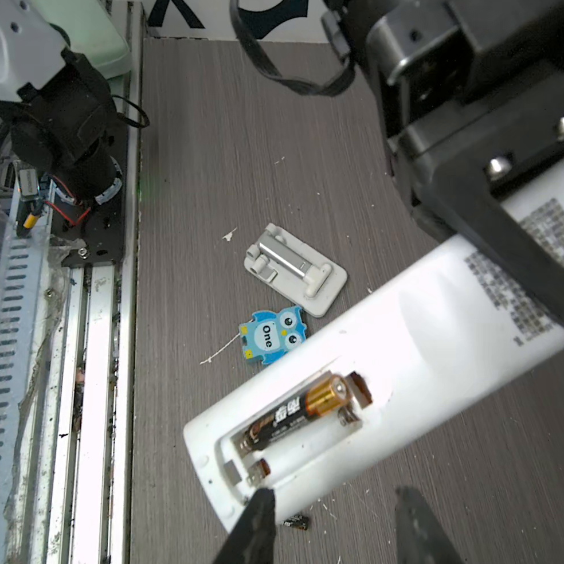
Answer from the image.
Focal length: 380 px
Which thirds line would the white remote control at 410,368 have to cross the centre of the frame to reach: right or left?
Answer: Left
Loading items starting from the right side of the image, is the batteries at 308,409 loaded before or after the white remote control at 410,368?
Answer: After
